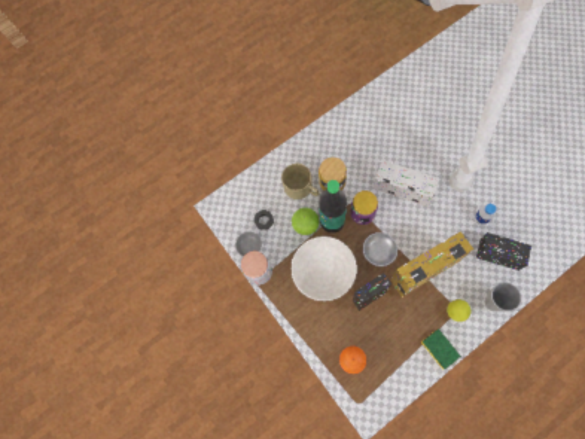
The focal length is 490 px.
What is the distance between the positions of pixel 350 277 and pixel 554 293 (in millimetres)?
1110

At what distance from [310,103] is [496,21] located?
0.945 metres

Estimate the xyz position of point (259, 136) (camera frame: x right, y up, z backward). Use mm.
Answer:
(-156, 401, -2360)

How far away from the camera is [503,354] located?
1983mm

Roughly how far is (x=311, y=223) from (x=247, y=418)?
0.964 metres

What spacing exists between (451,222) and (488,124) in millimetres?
385

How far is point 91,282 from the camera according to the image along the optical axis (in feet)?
7.213

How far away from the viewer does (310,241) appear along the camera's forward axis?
145.1 centimetres

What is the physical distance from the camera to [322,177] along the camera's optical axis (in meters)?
1.478

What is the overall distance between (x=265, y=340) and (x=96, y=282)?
31.29 inches

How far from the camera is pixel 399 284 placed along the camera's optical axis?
137.9 cm

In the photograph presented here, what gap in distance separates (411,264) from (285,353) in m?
0.920

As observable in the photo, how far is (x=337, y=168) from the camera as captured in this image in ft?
4.810

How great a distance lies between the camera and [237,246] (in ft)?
4.941

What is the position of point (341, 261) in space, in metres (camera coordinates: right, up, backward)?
(0.146, -0.123, -1.469)

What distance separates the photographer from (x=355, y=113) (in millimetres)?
1633

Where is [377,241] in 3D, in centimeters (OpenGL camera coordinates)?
(25.6, -6.7, -148.8)

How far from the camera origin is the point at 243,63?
8.182 ft
